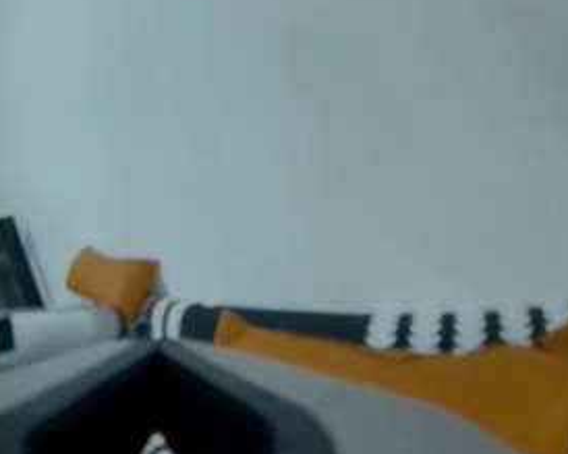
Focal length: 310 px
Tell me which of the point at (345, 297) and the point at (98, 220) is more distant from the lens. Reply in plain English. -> The farther one is the point at (98, 220).
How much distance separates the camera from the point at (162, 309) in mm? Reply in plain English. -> I'd say 761mm.
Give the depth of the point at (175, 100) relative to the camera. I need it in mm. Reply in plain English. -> Around 614mm.
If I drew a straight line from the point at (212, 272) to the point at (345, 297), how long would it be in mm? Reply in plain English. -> Roughly 303mm in a straight line.
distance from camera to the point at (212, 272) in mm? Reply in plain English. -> The point at (212, 272) sits about 725mm away.
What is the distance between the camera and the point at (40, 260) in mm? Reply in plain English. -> Depth: 1245mm.
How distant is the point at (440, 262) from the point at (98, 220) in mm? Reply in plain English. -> Approximately 916mm.
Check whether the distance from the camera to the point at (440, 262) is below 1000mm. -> yes
